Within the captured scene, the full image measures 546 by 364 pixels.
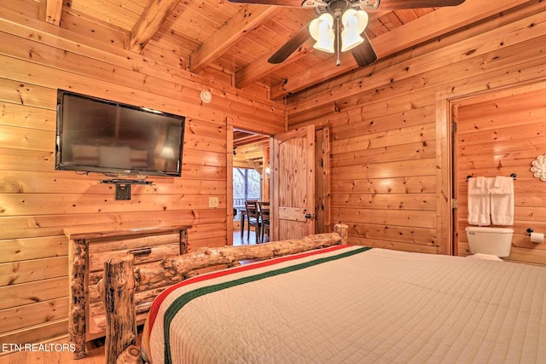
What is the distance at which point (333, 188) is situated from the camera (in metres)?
3.36

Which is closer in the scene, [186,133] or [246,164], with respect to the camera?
[186,133]

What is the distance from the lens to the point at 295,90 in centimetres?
354

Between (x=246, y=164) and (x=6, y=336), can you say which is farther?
(x=246, y=164)

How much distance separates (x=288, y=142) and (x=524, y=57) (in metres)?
2.48

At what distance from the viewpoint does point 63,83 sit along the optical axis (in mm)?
2148

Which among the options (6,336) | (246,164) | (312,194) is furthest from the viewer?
(246,164)

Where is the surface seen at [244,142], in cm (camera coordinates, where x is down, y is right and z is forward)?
(-115, -84, 737)

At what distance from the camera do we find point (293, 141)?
359cm

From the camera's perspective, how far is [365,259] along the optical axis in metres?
1.57

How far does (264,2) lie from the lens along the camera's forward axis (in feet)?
4.65

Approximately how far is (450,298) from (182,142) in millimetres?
2567

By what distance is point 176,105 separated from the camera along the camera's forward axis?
110 inches

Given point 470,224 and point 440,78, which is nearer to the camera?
point 440,78

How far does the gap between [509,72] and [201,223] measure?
3.29 m

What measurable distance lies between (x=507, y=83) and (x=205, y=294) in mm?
2845

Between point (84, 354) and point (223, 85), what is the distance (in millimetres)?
2952

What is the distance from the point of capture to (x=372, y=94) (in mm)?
3012

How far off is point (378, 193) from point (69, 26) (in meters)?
3.43

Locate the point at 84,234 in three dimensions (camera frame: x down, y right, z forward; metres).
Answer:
(0.38, -1.34, 1.79)

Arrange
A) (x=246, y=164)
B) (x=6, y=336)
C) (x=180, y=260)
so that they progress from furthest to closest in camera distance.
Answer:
(x=246, y=164) → (x=6, y=336) → (x=180, y=260)

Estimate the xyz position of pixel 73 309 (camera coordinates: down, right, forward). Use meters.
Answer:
(0.91, -1.42, 1.79)

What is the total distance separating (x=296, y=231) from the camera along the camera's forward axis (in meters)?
3.43
